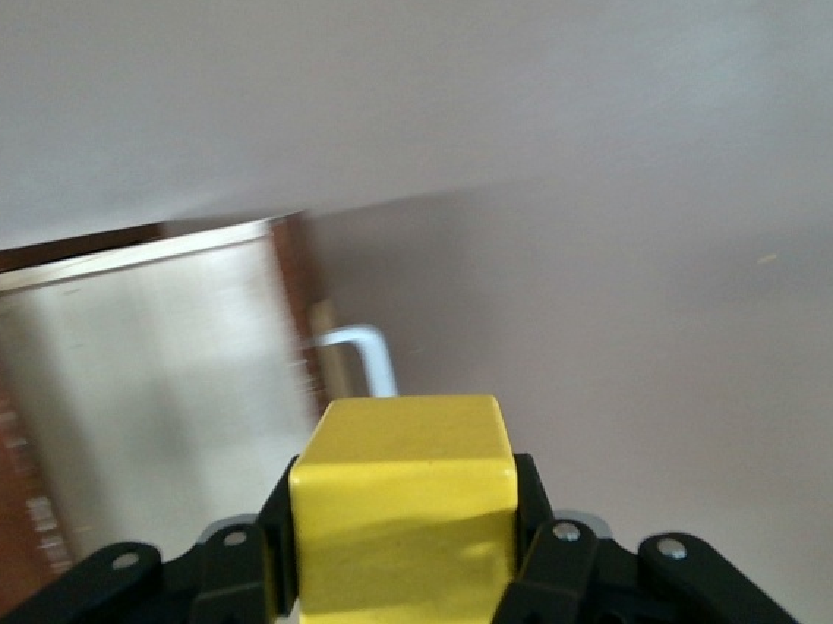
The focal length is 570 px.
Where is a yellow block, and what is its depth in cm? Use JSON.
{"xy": [406, 481], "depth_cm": 12.4}
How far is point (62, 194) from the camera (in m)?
0.494
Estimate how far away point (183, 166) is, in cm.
48.5
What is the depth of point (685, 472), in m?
0.519
